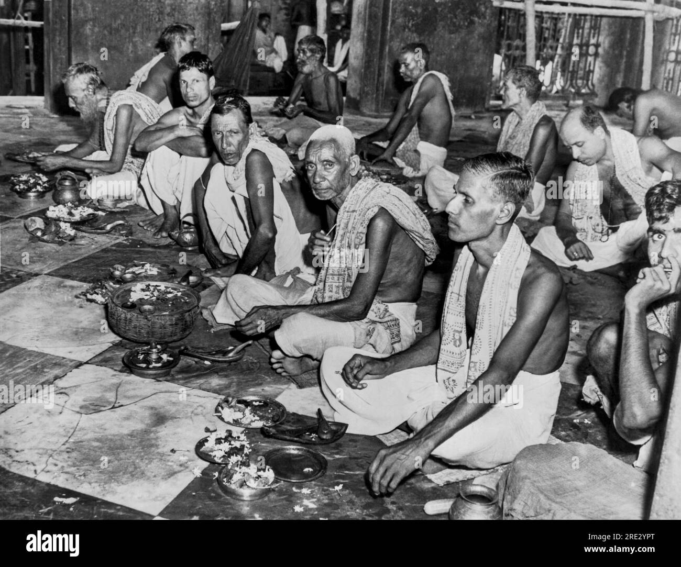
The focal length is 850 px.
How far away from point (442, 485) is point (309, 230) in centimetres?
262

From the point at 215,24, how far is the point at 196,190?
6459mm

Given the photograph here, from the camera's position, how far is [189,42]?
8602mm

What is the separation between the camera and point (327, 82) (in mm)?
10148

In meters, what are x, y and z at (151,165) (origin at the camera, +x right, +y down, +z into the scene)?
(-1.66, -1.04, 7.44)

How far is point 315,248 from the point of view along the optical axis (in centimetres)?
505

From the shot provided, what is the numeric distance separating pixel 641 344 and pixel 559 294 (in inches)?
16.8

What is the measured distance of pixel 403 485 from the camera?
12.9 feet

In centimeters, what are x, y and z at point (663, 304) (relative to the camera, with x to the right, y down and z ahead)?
(158, 10, 414)

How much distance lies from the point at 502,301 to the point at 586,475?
85cm

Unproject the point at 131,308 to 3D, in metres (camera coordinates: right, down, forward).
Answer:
(-1.28, 0.15, 5.15)

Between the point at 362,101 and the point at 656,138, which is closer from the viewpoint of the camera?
the point at 656,138

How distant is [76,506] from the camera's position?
362 centimetres

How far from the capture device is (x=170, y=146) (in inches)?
289

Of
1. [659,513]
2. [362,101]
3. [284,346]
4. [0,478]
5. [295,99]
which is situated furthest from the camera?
[362,101]

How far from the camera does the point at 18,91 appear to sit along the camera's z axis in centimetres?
1491

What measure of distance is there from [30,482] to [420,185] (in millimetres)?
5117

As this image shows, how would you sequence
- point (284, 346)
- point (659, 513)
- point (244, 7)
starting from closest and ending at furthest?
point (659, 513), point (284, 346), point (244, 7)

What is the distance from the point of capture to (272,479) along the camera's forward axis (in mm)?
3791

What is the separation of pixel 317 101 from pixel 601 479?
7.69 m

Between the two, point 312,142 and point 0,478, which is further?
point 312,142

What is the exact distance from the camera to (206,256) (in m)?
6.68

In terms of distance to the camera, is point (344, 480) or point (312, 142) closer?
point (344, 480)
